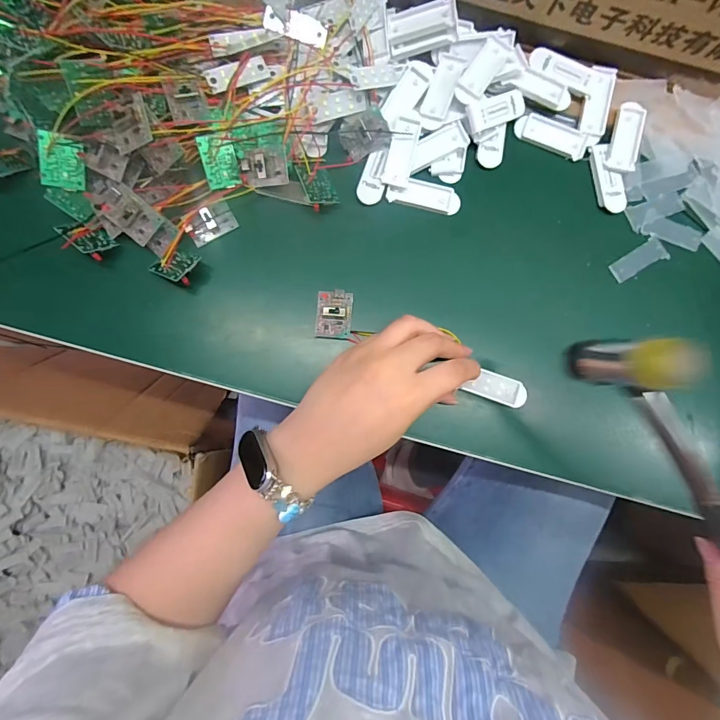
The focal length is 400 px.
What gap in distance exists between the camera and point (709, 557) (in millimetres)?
254

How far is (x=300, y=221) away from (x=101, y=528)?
84.7cm

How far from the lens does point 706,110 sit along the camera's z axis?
0.324m

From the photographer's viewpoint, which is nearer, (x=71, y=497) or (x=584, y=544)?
(x=584, y=544)

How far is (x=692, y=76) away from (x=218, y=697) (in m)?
0.521

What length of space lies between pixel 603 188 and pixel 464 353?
18.0 cm

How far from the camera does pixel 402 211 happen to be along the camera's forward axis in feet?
1.045

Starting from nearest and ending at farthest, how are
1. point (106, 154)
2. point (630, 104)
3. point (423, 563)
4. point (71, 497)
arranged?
point (106, 154)
point (630, 104)
point (423, 563)
point (71, 497)

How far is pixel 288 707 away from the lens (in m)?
0.186

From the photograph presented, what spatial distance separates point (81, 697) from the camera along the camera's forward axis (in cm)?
20.5

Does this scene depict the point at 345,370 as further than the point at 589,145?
No

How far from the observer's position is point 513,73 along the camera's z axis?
314 mm

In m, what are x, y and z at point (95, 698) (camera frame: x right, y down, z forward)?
(-0.134, 0.172, 0.205)

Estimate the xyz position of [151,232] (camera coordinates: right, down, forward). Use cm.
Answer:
(-14.9, -9.1, 28.8)

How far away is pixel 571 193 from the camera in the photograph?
32.6 cm

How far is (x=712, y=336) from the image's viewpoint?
1.070 feet

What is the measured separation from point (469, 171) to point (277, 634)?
1.138ft

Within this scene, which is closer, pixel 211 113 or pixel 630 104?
pixel 211 113

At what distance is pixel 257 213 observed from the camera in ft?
1.013

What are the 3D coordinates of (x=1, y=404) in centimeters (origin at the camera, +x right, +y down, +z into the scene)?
(-44.8, 5.6, 50.2)

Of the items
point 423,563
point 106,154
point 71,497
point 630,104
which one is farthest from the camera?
point 71,497

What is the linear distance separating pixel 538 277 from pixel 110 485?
928 millimetres

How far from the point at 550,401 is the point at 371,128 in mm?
254
